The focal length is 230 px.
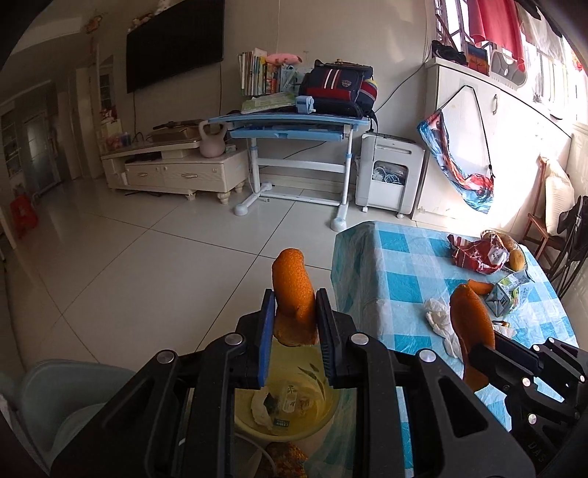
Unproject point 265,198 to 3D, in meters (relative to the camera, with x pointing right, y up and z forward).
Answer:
(-0.185, 0.272, 1.487)

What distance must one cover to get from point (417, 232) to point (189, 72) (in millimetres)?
1890

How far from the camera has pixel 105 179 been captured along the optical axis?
2.154 meters

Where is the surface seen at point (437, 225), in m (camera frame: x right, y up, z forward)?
(0.904, 0.088, 1.215)

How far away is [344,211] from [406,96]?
2.740 feet

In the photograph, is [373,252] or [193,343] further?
[193,343]

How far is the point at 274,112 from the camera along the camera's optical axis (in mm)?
938

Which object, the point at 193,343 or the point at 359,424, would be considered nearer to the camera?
the point at 359,424

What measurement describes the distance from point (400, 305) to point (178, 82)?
205.4cm

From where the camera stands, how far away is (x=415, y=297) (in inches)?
11.32

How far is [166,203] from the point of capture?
1483 millimetres

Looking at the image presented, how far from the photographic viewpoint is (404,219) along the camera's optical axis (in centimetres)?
126.6

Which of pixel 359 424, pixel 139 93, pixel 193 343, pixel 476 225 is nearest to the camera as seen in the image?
pixel 359 424

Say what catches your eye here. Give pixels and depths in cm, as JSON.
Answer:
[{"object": "yellow bowl", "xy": [287, 411], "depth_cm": 44.5}, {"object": "bench", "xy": [389, 257], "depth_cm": 35.5}]

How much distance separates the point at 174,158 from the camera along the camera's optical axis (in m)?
1.374

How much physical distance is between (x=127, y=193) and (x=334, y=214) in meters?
1.892

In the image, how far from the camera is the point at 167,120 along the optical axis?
1.577 metres

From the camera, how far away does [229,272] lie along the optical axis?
0.937 meters
